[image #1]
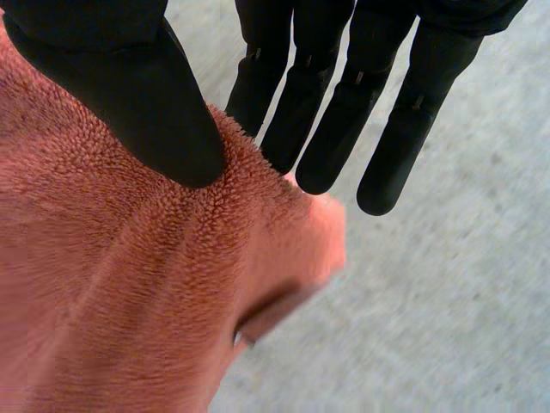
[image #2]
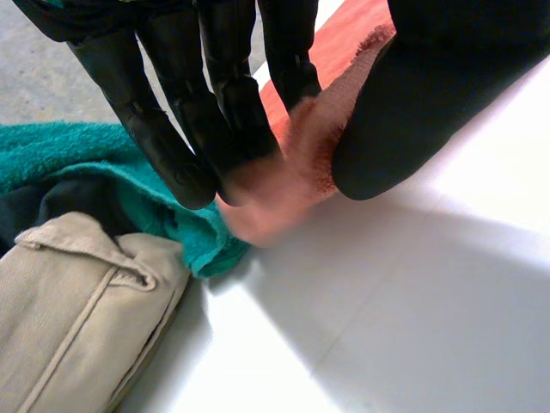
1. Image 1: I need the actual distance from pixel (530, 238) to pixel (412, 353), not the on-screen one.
21.0 centimetres
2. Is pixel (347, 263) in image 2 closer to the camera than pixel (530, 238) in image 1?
Yes
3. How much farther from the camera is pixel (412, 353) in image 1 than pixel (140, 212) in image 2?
22.1 centimetres
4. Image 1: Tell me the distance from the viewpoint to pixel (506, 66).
43.2 centimetres
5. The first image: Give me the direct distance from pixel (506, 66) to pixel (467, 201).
18.0 centimetres
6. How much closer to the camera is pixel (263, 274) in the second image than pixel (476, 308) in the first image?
24.2 centimetres
